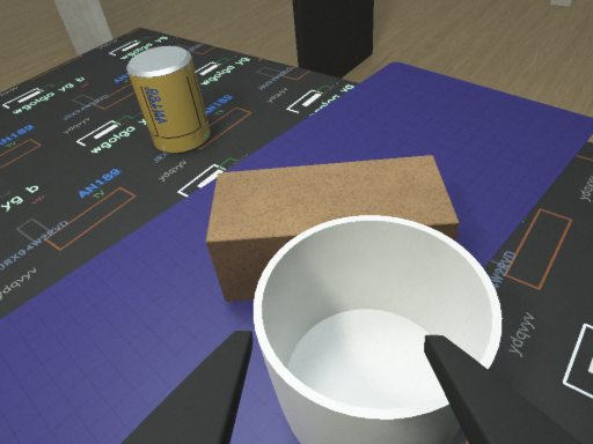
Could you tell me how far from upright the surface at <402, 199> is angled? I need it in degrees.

90

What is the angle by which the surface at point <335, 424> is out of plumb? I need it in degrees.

1

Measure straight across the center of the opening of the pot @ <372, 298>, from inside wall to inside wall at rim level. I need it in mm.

131

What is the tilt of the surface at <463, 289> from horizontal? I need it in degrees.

89

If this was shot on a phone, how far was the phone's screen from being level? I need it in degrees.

46

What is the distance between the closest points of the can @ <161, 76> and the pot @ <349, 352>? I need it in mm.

294

